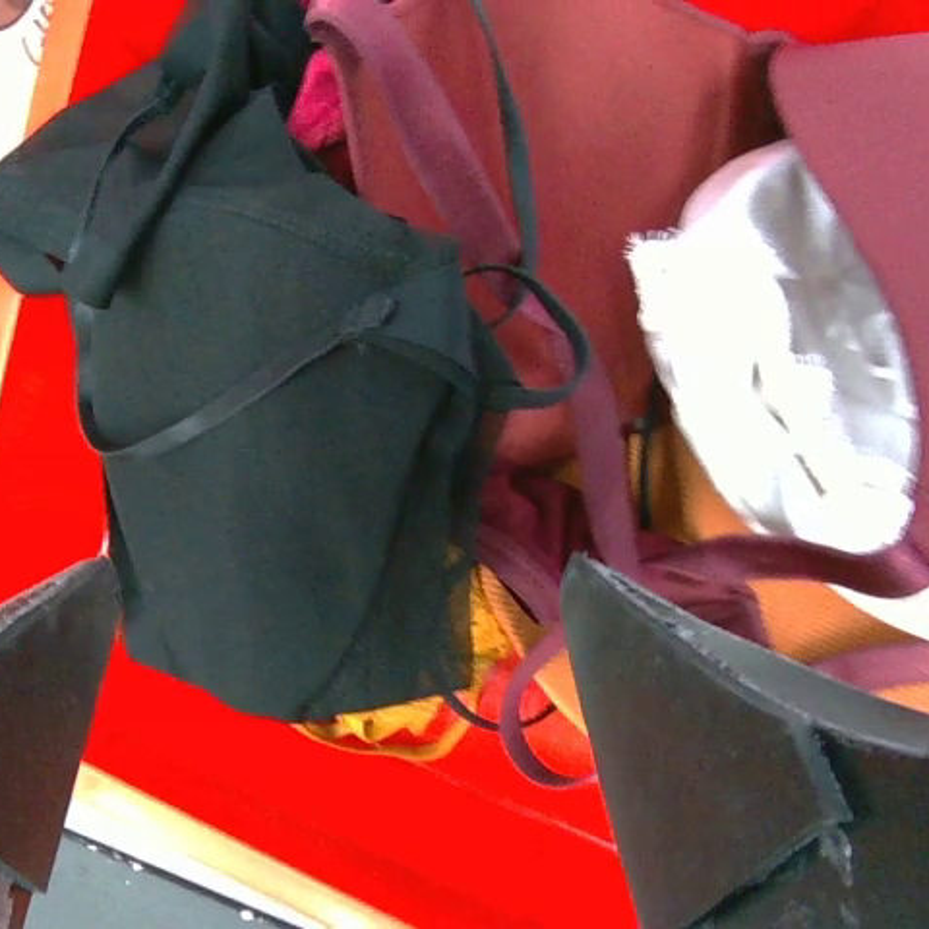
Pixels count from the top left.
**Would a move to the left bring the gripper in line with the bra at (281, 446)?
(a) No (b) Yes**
(b)

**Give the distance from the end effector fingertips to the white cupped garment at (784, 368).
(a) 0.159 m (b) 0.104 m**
(b)

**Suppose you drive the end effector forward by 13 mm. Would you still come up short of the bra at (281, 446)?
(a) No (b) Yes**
(b)

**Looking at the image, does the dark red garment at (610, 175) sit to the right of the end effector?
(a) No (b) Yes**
(b)

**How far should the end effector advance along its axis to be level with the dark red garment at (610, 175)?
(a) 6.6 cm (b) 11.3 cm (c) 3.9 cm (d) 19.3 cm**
(b)

